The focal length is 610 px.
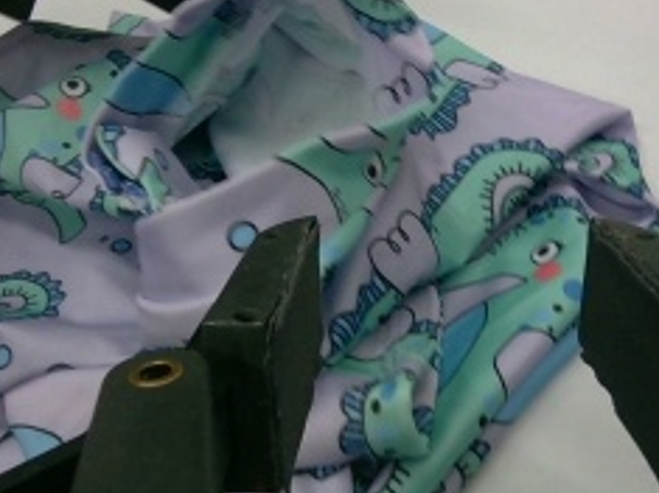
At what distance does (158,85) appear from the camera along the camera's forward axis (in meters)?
0.19

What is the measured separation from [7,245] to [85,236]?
2.9 cm

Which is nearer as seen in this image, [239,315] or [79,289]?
[239,315]

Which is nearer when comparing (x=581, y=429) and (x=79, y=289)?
(x=581, y=429)

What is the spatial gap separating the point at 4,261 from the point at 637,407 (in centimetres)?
20.4

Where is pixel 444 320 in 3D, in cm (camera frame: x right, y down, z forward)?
(3.3, 2.1, 17.2)

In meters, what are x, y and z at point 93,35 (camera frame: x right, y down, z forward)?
(-0.088, -0.081, 0.240)

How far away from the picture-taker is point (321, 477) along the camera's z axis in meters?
0.14

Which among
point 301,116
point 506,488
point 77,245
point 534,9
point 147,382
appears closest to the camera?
point 147,382

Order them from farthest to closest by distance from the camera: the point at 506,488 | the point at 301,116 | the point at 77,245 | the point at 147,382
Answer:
the point at 77,245, the point at 301,116, the point at 506,488, the point at 147,382

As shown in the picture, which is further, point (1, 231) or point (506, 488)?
point (1, 231)

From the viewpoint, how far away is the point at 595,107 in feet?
0.64

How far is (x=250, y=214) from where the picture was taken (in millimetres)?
151

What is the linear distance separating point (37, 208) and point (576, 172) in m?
0.19

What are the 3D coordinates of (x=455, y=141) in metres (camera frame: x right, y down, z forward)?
(0.041, -0.034, 0.193)

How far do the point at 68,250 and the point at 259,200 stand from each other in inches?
3.81

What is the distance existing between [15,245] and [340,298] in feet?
0.43

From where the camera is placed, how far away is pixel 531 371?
0.493ft

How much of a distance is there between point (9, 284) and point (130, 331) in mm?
52

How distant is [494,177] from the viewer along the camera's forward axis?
183 millimetres

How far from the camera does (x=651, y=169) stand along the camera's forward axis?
193 millimetres

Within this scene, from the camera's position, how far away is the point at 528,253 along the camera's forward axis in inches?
6.96

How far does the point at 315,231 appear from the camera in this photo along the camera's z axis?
0.338 feet
